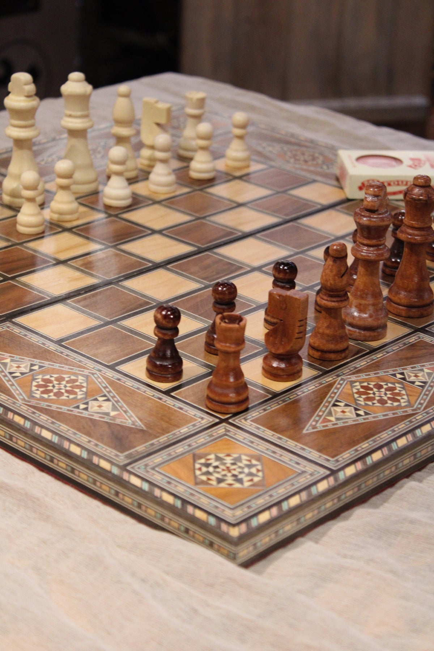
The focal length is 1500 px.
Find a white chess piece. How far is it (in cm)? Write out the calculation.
Position in the image: (79, 132)
Edges: (73, 72), (84, 193)
Size in the image = √((84 - 73)² + (193 - 72)²) = 121 px
Physical size ≈ 7.1 cm
Distance = focal length × physical size / size in the image = 1500 × 7.1 / 121 = 88.0 cm
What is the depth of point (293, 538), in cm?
61.9
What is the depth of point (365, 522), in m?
0.63
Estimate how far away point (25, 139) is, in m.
0.85
